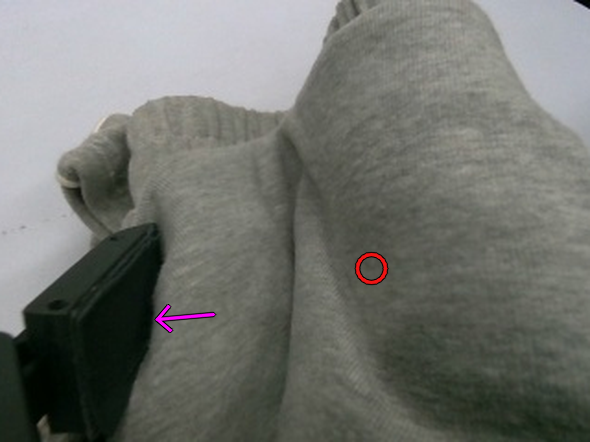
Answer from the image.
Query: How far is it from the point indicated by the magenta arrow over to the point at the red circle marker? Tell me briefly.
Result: Looks like 42 mm.
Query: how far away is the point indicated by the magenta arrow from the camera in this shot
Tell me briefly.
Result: Somewhere near 76 mm.
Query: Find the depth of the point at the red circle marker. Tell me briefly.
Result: 65 mm or so.
